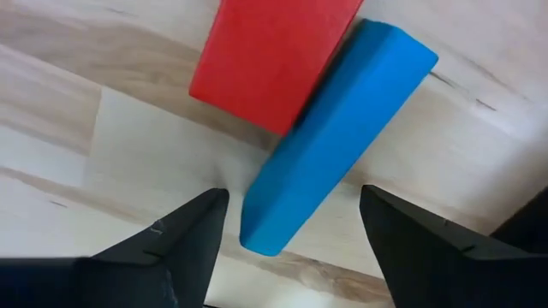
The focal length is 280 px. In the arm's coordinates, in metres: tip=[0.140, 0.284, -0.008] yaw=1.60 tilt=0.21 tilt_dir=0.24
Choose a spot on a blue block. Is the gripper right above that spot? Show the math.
Blue block: at (335, 136)
Spot straight below the gripper: (299, 199)
Error right in the image ≈ 0.007 m
Error up in the image ≈ 0.037 m
Image right, in the arm's axes = (cos(yaw), sin(yaw)) = (cos(1.60), sin(1.60)) = (-0.029, 1.000)
Image up, in the arm's axes = (-sin(yaw), cos(yaw)) = (-1.000, -0.029)
Move = error right * image right + error up * image up = 0.007 * (-0.029, 1.000) + 0.037 * (-1.000, -0.029) = (-0.037, 0.006) m
Goal = tip + move = (0.140, 0.284) + (-0.037, 0.006) = (0.103, 0.290) m
Distance to move = sqrt((-0.037)^2 + 0.006^2) = 0.037 m
Lined up (within 0.02 m)? 0.037 >= 0.02, so no
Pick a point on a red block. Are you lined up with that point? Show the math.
Red block: at (274, 51)
Spot straight below the gripper: (299, 199)
Error right in the image ≈ -0.010 m
Error up in the image ≈ 0.059 m
Image right, in the arm's axes = (cos(yaw), sin(yaw)) = (cos(1.60), sin(1.60)) = (-0.029, 1.000)
Image up, in the arm's axes = (-sin(yaw), cos(yaw)) = (-1.000, -0.029)
Move = error right * image right + error up * image up = -0.010 * (-0.029, 1.000) + 0.059 * (-1.000, -0.029) = (-0.059, -0.012) m
Goal = tip + move = (0.140, 0.284) + (-0.059, -0.012) = (0.081, 0.272) m
Distance to move = sqrt((-0.059)^2 + (-0.012)^2) = 0.060 m
Lined up (within 0.02 m)? 0.060 >= 0.02, so no
